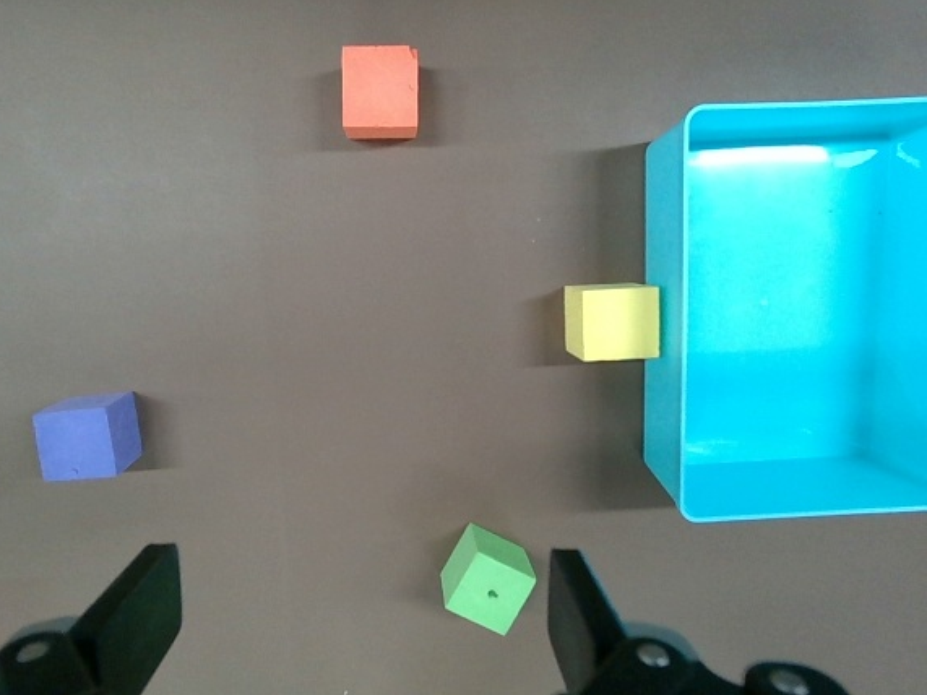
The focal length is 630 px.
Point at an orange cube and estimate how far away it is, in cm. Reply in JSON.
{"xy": [380, 75], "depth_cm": 48.8}
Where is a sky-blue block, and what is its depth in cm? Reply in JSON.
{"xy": [88, 435], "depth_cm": 52.4}
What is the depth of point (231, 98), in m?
0.55
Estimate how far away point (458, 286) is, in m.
0.57
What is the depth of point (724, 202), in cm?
56.2
